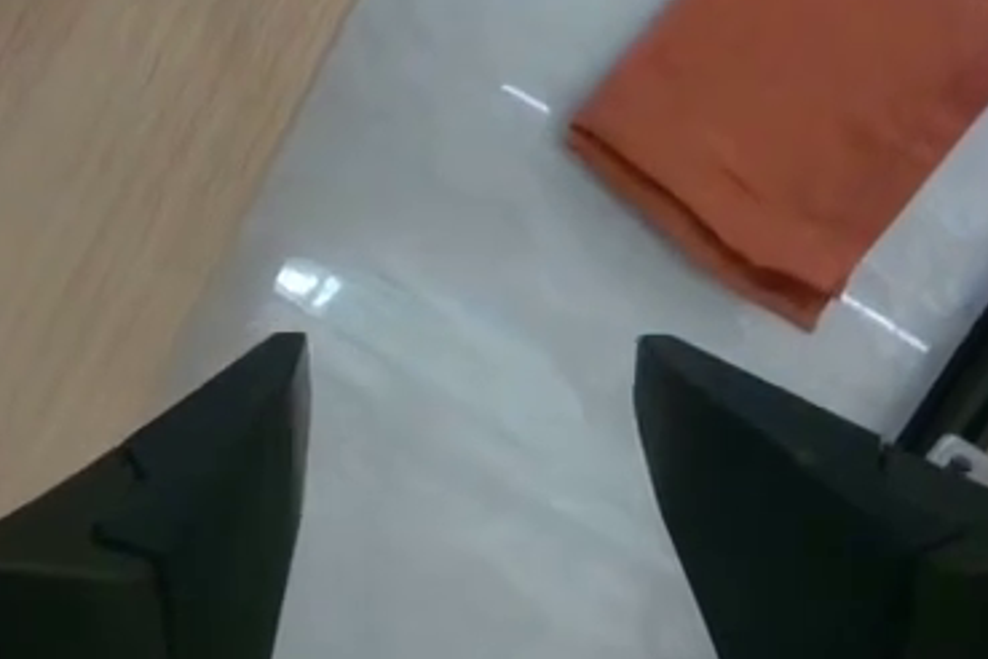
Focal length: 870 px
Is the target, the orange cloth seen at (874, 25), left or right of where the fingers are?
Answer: right
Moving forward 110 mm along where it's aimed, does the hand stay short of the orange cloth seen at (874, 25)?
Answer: yes
